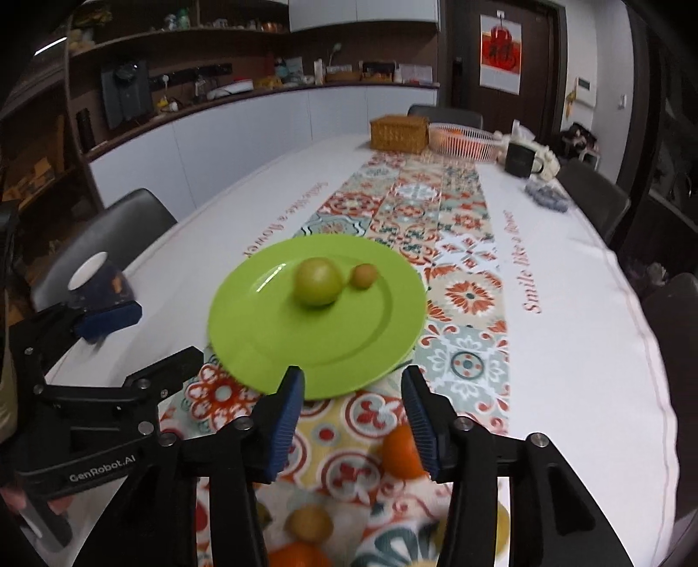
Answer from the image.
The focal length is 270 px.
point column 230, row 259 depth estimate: 347 millimeters
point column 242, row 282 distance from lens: 285 millimeters
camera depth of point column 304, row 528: 117 millimeters
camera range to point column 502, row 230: 383 millimeters
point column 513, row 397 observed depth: 193 millimeters
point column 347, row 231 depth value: 380 millimeters
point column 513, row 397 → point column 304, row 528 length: 192 millimeters
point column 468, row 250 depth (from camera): 342 millimeters
